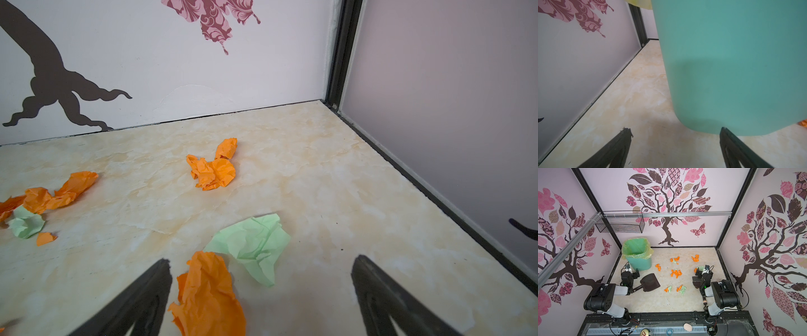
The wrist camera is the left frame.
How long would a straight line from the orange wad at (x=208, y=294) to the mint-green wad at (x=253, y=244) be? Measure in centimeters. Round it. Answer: 5
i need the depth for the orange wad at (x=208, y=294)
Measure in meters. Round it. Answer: 0.16
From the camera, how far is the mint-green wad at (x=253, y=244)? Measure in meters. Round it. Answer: 0.18
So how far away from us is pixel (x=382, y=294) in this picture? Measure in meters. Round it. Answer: 0.07
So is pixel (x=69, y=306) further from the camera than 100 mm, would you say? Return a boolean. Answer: True
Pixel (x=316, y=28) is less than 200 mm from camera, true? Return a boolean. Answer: False
